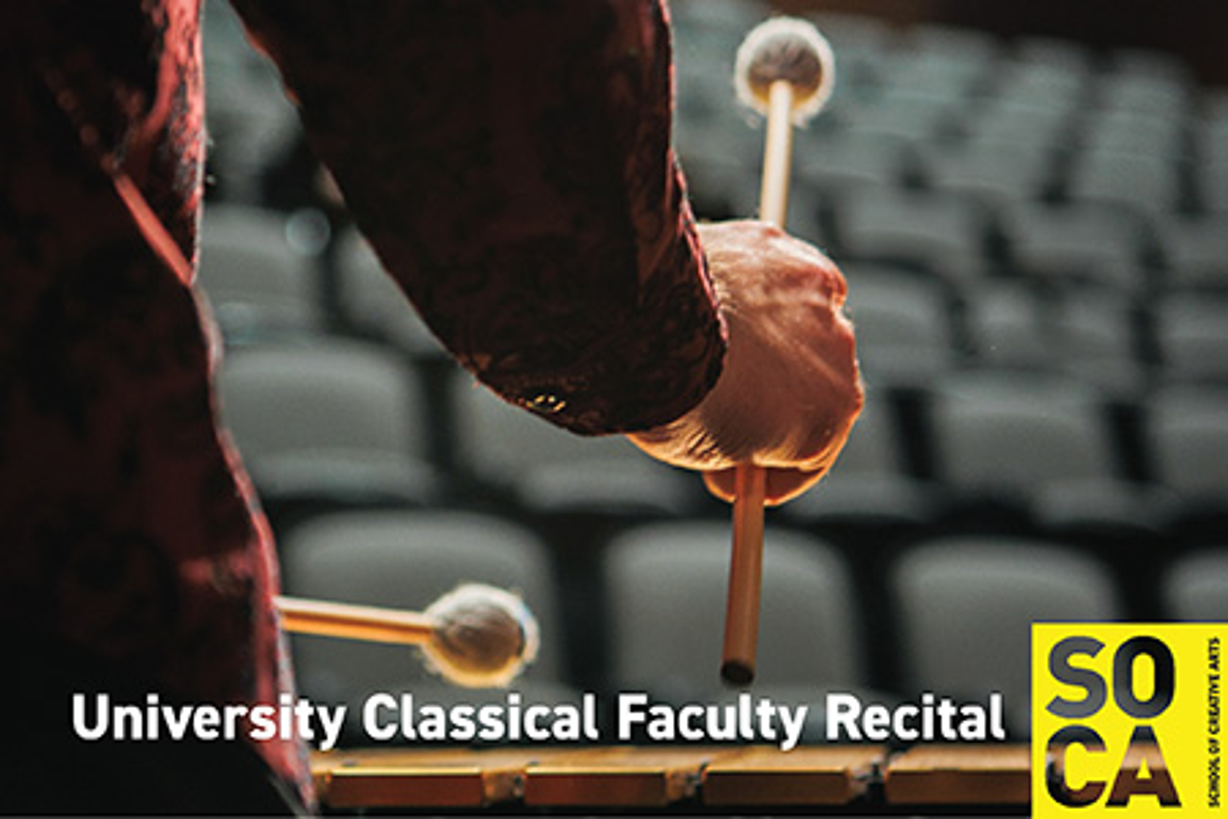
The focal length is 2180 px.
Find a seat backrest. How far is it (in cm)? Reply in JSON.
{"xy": [694, 607], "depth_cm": 430.2}
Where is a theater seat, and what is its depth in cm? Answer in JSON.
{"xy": [989, 612], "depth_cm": 440.6}
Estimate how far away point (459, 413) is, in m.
4.978
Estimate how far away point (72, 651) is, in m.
1.850
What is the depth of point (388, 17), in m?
1.922
